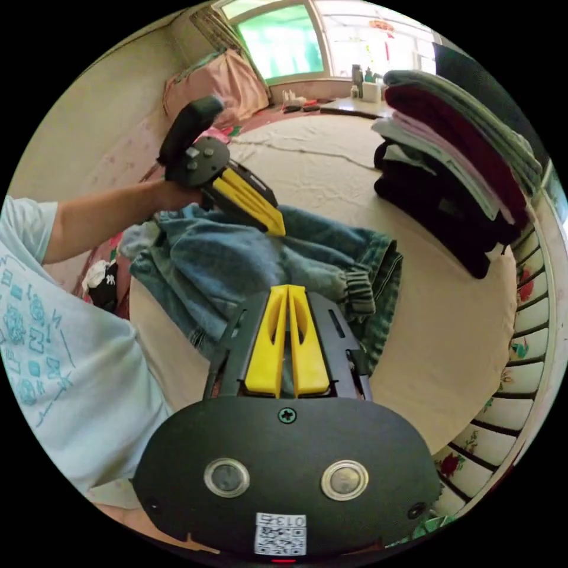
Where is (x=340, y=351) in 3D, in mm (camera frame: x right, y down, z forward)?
(26, 29, 71)

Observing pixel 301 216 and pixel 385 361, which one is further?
pixel 301 216

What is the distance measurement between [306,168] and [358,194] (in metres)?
0.174

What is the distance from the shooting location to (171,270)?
33.1cm

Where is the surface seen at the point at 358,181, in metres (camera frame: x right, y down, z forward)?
(0.187, -0.271, 0.339)

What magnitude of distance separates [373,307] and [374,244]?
10.7 cm

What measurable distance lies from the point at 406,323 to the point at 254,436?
28.2cm

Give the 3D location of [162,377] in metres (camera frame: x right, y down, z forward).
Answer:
(-0.283, 0.205, 0.293)

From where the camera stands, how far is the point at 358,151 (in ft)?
1.247

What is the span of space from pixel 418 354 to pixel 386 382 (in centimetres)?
7.1

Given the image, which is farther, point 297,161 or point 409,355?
point 297,161

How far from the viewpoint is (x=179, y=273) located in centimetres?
31.0

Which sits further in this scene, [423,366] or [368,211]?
[368,211]

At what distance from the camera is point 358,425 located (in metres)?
0.040

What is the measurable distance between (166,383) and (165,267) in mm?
275

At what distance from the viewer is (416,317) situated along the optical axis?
22.3cm

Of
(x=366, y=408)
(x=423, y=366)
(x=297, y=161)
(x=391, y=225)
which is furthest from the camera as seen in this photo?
(x=297, y=161)

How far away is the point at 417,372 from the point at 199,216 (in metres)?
0.574

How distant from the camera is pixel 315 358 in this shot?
0.227ft

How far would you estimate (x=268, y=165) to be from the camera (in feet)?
1.425

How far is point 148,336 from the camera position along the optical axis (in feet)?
1.106

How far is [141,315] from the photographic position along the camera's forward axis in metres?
0.366

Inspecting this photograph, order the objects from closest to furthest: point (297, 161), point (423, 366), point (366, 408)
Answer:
1. point (366, 408)
2. point (423, 366)
3. point (297, 161)
